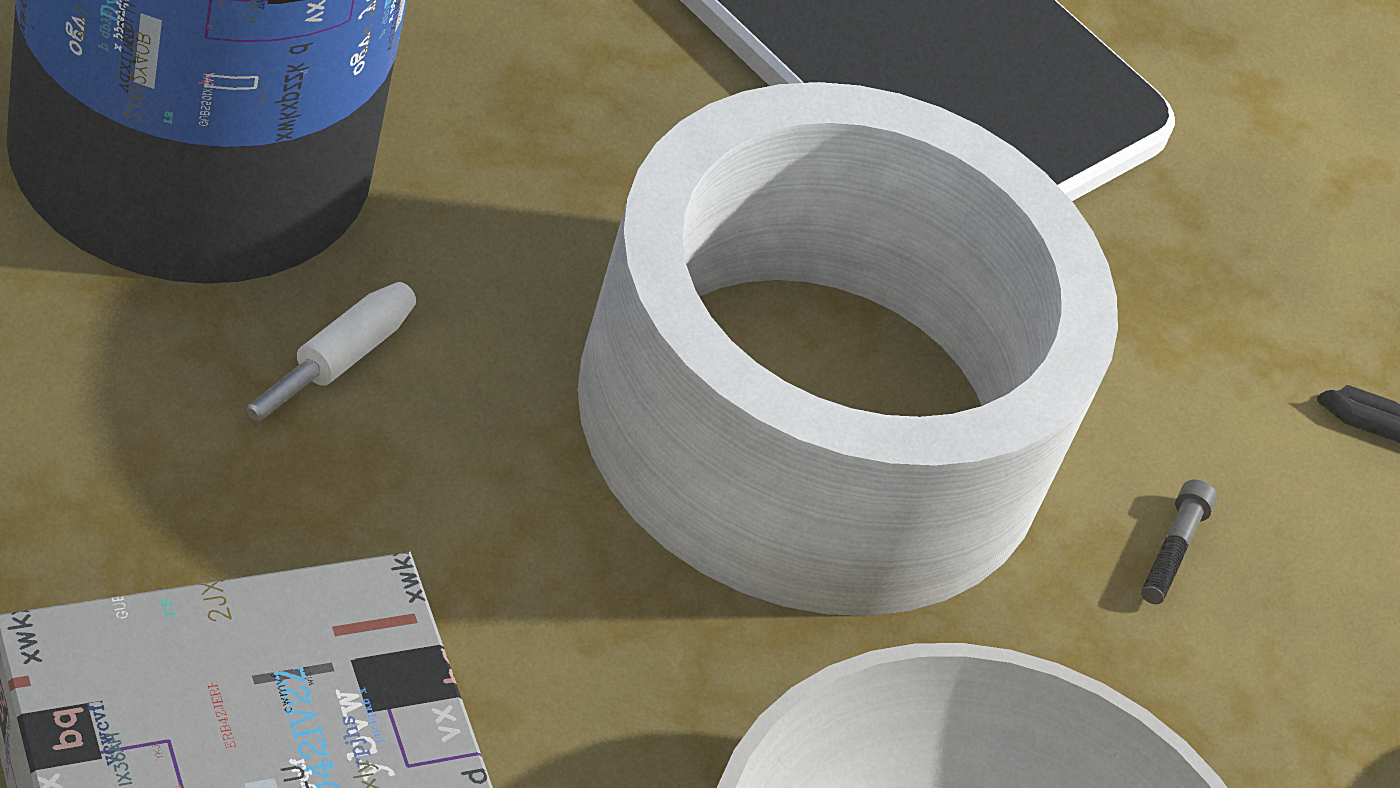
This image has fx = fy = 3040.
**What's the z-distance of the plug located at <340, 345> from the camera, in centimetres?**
approximately 60.0 cm

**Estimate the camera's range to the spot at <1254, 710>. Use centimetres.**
approximately 60.2 cm

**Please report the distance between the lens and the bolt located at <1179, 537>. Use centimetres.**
approximately 61.9 cm

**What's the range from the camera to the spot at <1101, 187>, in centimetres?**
approximately 69.0 cm

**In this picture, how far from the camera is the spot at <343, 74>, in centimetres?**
approximately 58.5 cm

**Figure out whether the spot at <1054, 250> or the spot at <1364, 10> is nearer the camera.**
the spot at <1054, 250>

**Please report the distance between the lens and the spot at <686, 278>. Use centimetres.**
approximately 57.7 cm

